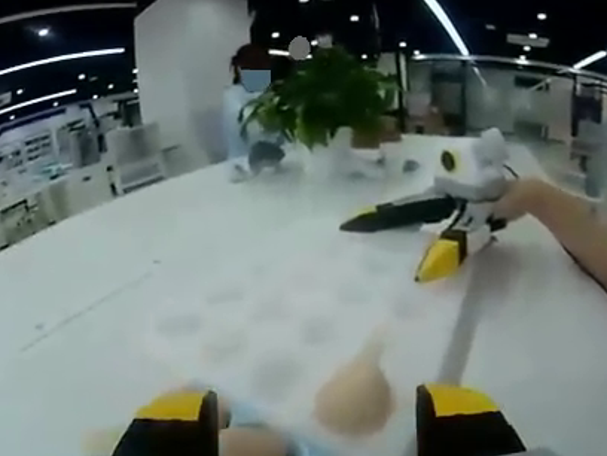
Q1. What's the z-distance of the surface at (505, 33) from the camera, in centimeters? No need to be exact. Digits only.
A1. 392

Q2. Let me know the depth of the plant at (328, 97). Report lengths in centimeters. No need to be exact. Digits only.
A2. 66

Q3. Camera-to-surface at (448, 358) range, in centimeters? No need to be exact. Digits only.
A3. 18

Q4. does the surface at (305, 9) sit closer to the lens than the surface at (133, 242) does
Answer yes or no.
A4. No.

Q5. which one closer to camera, the surface at (506, 128) or the surface at (45, 212)?
A5. surface at (45, 212)

